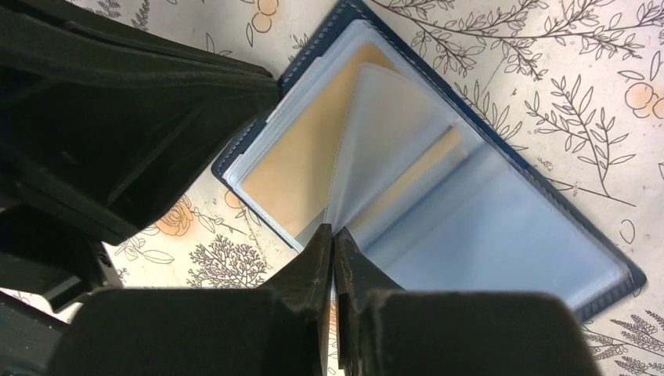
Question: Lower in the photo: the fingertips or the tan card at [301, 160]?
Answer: the fingertips

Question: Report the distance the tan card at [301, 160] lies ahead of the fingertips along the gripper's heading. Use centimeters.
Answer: 3.0

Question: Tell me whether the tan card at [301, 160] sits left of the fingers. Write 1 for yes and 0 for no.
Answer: 1

